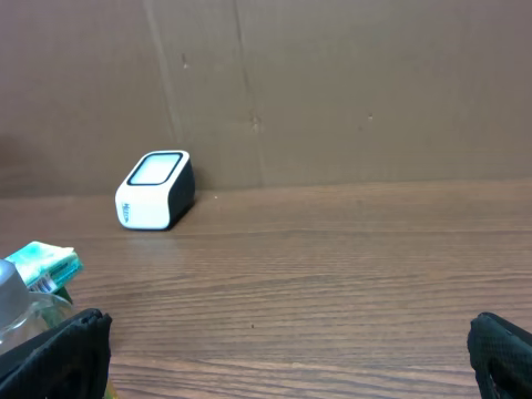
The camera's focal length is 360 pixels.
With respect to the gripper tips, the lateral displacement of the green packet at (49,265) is 19.8 centimeters left.
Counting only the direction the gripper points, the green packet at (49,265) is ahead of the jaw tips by 16.1 centimeters.
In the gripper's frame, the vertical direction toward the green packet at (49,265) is down.
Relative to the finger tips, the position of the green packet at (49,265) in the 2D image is higher.
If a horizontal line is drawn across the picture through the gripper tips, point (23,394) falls below it.
